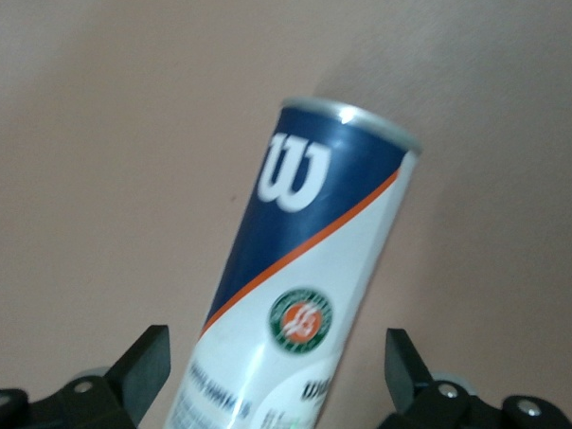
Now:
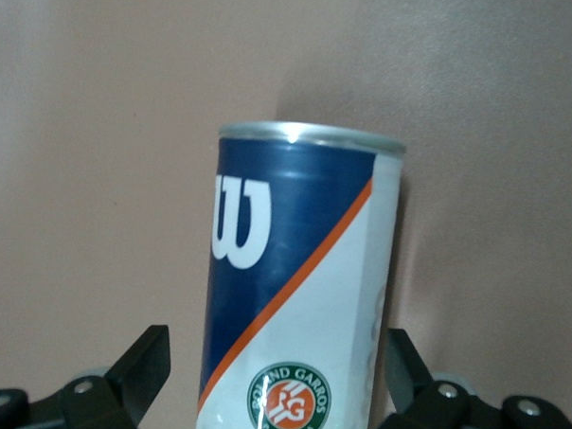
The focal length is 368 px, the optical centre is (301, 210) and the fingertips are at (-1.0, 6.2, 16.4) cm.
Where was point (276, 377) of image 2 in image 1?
[298, 298]
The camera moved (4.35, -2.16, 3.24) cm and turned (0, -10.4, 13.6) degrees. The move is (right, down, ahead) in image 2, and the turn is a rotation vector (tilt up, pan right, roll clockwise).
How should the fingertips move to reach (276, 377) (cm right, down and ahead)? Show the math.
Match in image 1: (298, 298)
Lens distortion: small
With the camera's turn undone = (298, 298) rotated by (0, 10.4, -13.6) degrees = (386, 290)
Disparity in x = 386 - 276 = 110 px
Pixels from centre = 386 - 301 = 85 px
Depth = (focal length * move right - pixels from centre * move ahead) / disparity = (368 * 4.35 - 85 * 3.24) / 110 = (1600.8 - 275.4) / 110 = 1325.4 / 110 = 12.0 cm
Right of the camera = (x - centre x) * depth / focal length = (276 - 301) * 12.0 / 368 = -0.8 cm
Down from the camera = (y - centre y) * depth / focal length = (377 - 210) * 12.0 / 368 = 5.4 cm
Offset = (right, down, depth) - fingertips = (-0.8, 5.4, 12.0) - (-1.0, 6.2, 16.4) = (0.2, -0.8, -4.4) cm
Between the fingers? maybe
